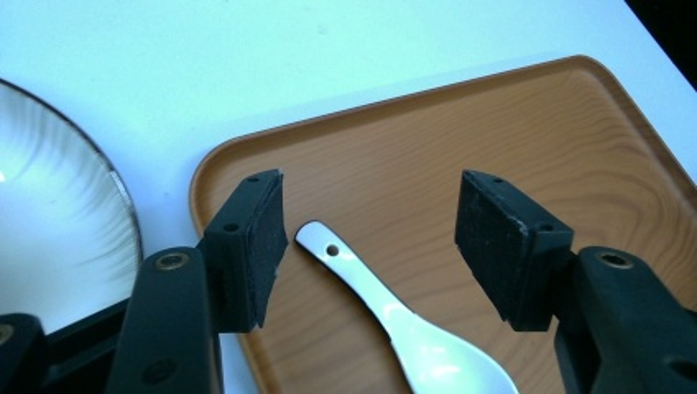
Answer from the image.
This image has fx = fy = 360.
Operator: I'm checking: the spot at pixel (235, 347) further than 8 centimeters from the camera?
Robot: Yes
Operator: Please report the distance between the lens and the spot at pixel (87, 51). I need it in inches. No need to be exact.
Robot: 7 inches
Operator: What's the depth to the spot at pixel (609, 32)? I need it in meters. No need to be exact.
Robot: 0.38 meters
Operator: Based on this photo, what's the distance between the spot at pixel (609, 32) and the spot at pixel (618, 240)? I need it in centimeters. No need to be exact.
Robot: 25 centimeters
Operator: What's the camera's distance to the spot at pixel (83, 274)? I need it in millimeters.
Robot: 135 millimeters
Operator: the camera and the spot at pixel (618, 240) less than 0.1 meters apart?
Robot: No
